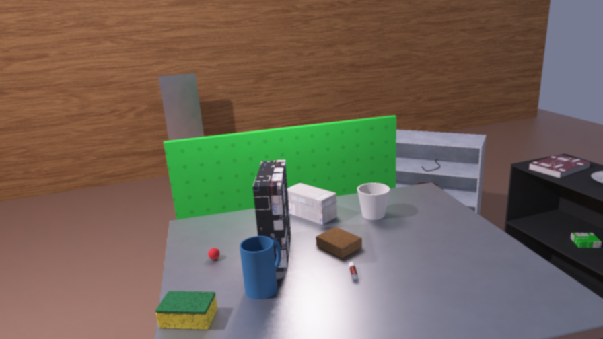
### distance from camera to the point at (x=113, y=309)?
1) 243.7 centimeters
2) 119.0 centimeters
1)

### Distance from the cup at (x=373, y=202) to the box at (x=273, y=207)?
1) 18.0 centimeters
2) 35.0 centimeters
2)

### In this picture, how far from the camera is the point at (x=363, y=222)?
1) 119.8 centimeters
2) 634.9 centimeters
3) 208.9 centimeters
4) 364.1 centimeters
1)

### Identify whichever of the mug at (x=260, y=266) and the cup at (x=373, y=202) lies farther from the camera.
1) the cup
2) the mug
1)

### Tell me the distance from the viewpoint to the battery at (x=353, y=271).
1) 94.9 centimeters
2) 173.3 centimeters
1)

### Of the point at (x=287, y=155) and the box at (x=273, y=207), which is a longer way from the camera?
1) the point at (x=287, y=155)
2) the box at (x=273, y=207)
1)

